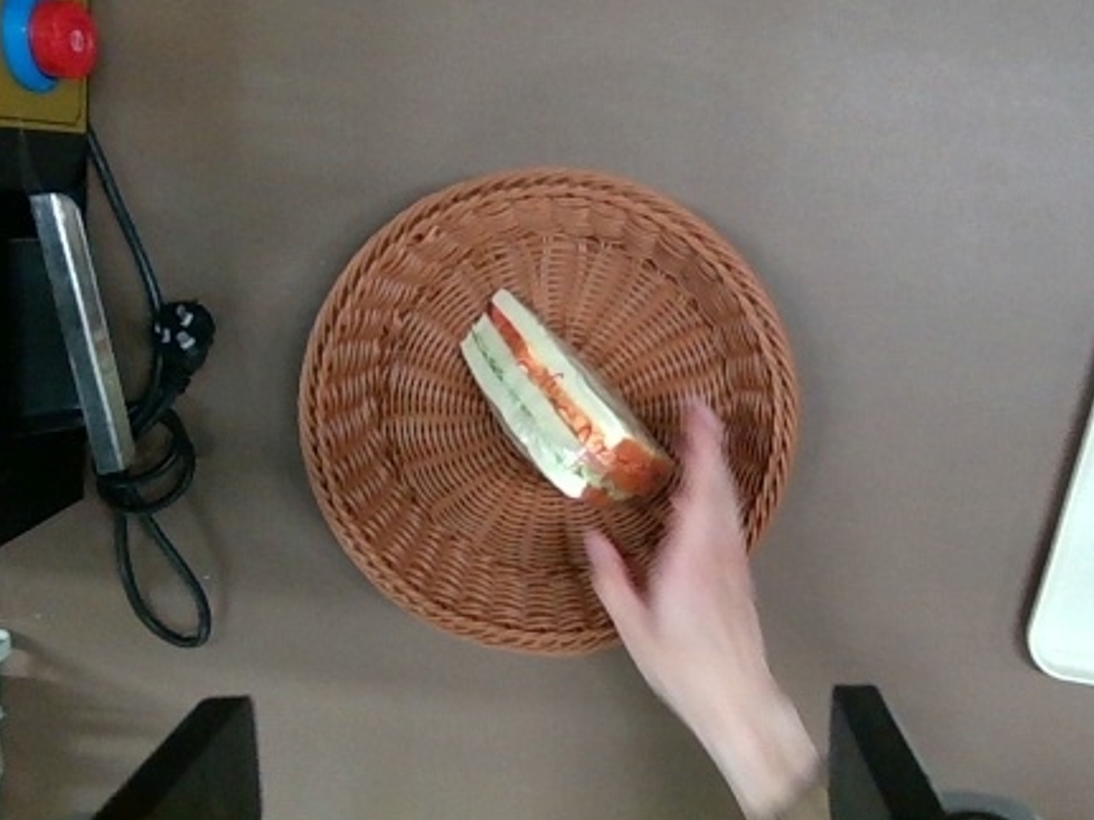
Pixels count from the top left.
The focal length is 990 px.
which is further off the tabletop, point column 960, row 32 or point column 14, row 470 point column 14, row 470
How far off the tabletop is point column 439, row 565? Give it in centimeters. ~3.2cm
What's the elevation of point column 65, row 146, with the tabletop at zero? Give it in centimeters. ~3.2cm
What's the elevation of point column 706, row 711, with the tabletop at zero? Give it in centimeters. ~14.8cm
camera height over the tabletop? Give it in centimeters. ~62.3cm
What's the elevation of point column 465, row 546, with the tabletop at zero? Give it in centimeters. ~1.7cm
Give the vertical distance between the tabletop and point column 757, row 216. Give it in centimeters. ~0.0cm
